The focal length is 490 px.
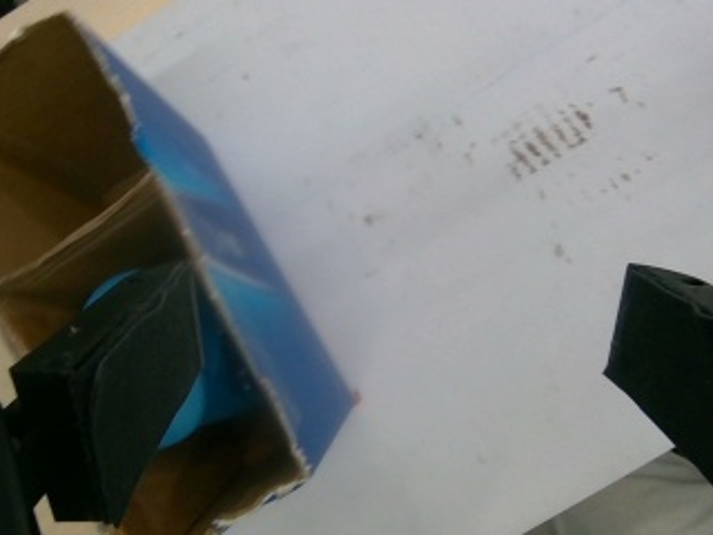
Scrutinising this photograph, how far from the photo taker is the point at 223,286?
22.4 centimetres

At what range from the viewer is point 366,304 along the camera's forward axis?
0.37 metres

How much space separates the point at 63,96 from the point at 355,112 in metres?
0.20

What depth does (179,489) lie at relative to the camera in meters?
0.28

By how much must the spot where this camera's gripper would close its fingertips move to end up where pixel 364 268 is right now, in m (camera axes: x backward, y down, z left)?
(-0.258, -0.007, 0.004)

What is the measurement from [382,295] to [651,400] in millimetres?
285

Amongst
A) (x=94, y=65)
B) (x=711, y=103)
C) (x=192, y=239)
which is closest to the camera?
(x=192, y=239)

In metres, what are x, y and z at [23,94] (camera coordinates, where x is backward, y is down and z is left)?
(-0.267, -0.096, 0.185)

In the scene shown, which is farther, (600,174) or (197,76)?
(197,76)

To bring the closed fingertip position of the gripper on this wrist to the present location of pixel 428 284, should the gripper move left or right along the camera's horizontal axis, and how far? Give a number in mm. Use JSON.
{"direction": "right", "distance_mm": 45}

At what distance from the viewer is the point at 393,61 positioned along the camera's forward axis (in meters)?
0.38

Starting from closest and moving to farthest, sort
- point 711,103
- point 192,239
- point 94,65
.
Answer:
point 192,239 → point 94,65 → point 711,103

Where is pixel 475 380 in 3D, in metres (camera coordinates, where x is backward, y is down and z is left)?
(-0.358, 0.083, -0.088)

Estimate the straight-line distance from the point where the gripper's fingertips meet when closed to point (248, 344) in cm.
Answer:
11.8

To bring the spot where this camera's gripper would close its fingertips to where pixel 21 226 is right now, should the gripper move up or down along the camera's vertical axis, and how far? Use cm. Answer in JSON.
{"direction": "up", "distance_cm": 3.1}

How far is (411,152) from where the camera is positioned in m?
0.38

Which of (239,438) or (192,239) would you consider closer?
(192,239)

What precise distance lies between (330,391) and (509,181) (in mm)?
204

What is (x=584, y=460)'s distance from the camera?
13.69 inches

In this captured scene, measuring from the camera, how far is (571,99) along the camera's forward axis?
367mm

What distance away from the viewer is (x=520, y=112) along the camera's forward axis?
0.37 m

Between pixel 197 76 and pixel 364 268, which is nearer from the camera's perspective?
pixel 364 268

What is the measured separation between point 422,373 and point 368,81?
0.23m

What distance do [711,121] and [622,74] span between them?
7.3 centimetres

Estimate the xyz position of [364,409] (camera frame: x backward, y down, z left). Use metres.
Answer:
(-0.363, 0.106, -0.006)

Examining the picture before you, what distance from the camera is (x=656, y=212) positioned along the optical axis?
355mm

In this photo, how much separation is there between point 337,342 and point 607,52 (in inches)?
11.89
